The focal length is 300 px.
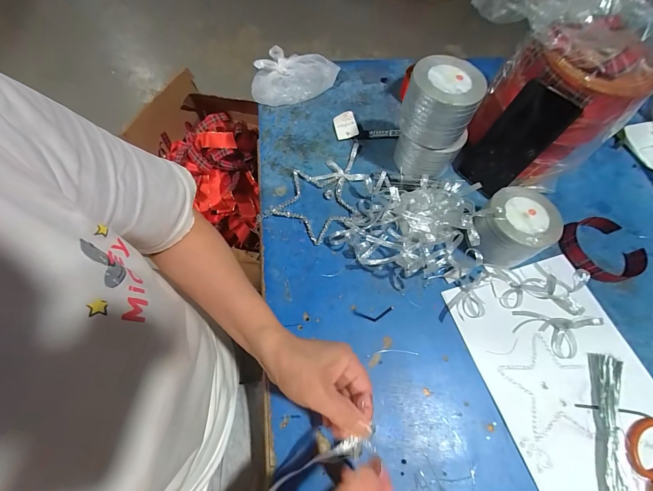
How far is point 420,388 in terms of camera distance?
379mm

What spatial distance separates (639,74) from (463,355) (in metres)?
0.397

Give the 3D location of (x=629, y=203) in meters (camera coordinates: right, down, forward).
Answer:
(0.499, -0.070, 0.509)

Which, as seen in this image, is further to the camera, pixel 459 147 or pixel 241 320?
pixel 459 147

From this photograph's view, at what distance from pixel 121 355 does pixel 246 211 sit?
25.84 inches

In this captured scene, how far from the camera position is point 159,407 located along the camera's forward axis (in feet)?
0.741

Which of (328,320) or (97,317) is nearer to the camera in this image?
(97,317)

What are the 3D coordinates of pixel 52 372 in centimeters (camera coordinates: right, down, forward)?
(-15.5, 7.2, 17.0)

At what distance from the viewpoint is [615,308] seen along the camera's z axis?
432 mm

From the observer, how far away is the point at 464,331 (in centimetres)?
41.0

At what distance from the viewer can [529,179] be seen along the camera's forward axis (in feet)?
1.630

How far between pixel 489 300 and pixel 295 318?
0.875 ft

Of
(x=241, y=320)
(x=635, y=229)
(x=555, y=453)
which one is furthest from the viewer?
(x=635, y=229)

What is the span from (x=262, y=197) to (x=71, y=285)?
318mm

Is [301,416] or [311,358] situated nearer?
[311,358]

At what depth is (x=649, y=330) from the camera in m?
0.421

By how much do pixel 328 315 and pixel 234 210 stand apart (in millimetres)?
533

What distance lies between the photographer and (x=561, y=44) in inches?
14.89

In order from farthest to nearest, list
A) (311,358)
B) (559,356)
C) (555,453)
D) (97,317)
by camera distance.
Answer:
(559,356)
(555,453)
(311,358)
(97,317)

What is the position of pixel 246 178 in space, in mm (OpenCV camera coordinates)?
(-219, -186, 824)

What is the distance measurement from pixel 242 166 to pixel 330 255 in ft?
1.585

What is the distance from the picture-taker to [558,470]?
1.142ft

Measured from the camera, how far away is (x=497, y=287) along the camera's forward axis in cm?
43.4
